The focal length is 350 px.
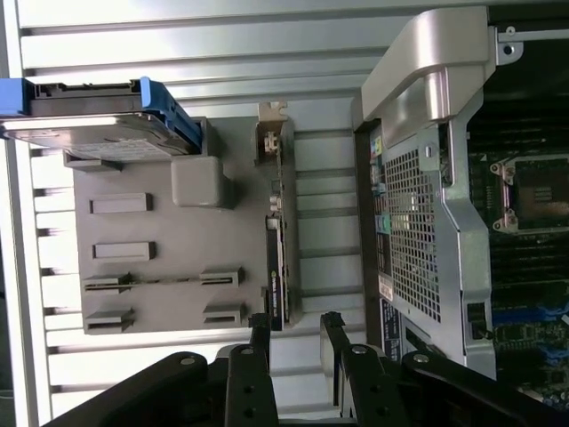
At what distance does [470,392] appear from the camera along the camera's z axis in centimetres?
8.8

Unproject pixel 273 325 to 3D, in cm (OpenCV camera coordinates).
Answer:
(-0.8, 8.4, 27.5)

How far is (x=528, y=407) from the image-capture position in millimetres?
80

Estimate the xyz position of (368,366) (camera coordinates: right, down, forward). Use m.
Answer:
(0.024, 0.042, 0.099)

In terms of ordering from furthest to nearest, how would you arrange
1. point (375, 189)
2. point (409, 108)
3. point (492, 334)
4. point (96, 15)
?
point (96, 15), point (375, 189), point (409, 108), point (492, 334)

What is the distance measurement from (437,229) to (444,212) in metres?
0.014

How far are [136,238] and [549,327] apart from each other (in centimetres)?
41.4

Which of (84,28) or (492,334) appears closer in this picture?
(492,334)

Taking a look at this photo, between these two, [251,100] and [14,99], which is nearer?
[14,99]

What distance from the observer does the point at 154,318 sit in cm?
34.4

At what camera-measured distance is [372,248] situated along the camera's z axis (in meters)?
0.335

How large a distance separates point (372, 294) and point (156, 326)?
21.5 centimetres

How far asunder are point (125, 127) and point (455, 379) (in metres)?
0.203

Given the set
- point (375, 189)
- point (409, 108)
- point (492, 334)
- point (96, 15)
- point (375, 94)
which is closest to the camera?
point (492, 334)

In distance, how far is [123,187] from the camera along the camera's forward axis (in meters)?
0.340

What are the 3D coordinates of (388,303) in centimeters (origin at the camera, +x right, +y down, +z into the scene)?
(10.2, 8.3, 33.6)

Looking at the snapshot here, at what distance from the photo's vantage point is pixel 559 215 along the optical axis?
335mm

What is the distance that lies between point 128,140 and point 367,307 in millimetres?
254

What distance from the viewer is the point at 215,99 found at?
0.349m

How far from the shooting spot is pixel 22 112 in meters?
0.189

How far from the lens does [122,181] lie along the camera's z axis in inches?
13.38

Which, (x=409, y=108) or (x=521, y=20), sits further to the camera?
(x=409, y=108)

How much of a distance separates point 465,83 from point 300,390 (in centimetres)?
30.9
